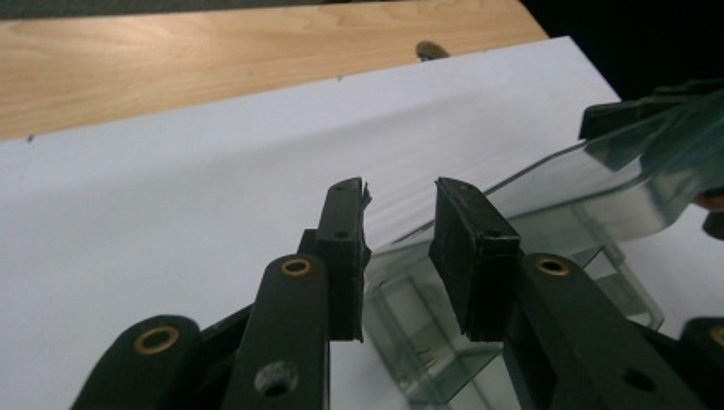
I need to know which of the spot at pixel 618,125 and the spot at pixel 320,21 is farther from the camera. The spot at pixel 320,21.
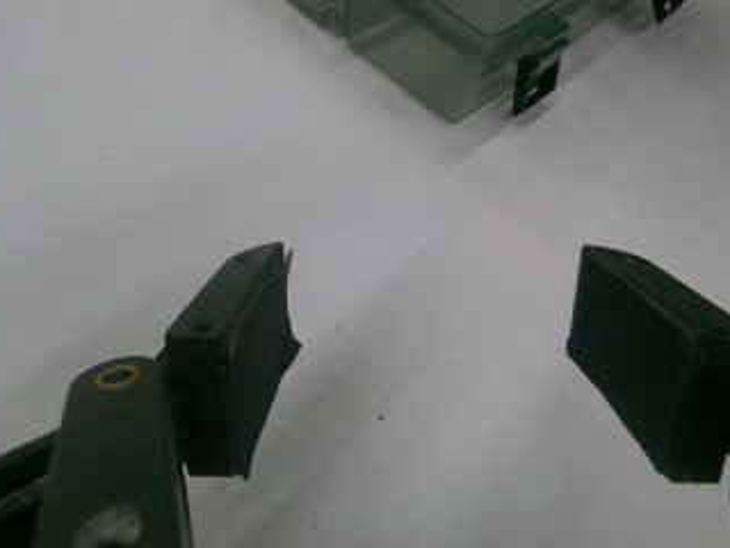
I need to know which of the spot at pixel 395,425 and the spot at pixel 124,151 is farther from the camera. The spot at pixel 124,151.
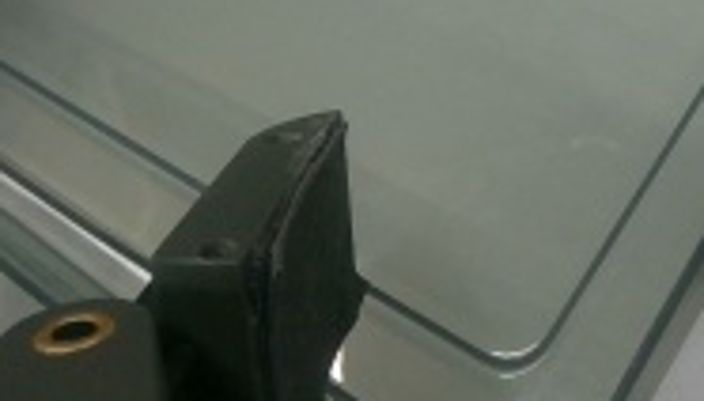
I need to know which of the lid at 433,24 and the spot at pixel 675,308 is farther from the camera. The lid at 433,24.
